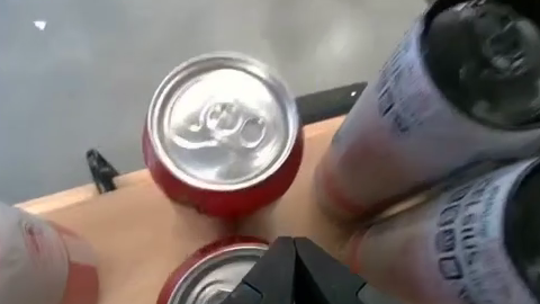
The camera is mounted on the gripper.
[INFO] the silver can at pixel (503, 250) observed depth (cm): 9.8
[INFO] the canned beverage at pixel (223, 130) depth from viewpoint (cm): 13.0
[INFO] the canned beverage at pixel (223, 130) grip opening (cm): 5.7
